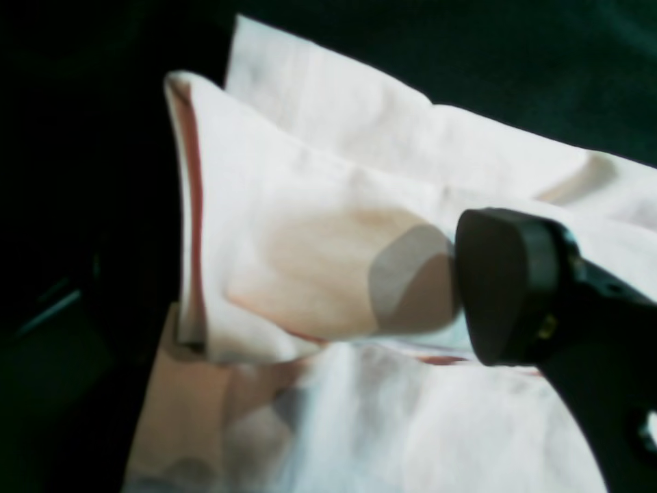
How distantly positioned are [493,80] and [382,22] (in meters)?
0.052

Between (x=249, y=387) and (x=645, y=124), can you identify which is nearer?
(x=249, y=387)

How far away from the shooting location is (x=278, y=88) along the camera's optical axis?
0.107 metres

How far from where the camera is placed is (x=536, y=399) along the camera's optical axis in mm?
124

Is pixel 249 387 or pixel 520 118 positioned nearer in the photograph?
pixel 249 387

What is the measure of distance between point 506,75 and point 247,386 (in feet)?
0.508

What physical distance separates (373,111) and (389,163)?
17 millimetres

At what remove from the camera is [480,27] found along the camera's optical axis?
0.151 metres

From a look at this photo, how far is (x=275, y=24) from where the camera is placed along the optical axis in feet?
0.422

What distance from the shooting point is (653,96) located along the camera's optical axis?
0.172m

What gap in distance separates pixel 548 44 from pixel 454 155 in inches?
3.34

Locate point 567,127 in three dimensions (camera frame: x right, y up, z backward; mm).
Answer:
(103, 51, -162)

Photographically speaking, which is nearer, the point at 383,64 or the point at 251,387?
the point at 251,387

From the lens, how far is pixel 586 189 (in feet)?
0.453

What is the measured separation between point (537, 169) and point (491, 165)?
0.80 inches

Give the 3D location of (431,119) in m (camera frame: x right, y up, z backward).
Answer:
(0.032, 0.040, -0.118)

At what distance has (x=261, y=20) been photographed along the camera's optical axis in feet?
0.417

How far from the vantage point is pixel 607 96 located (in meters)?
0.167

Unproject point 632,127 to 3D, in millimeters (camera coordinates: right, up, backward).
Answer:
(140, 55, -171)

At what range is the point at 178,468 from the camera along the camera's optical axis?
0.097 meters
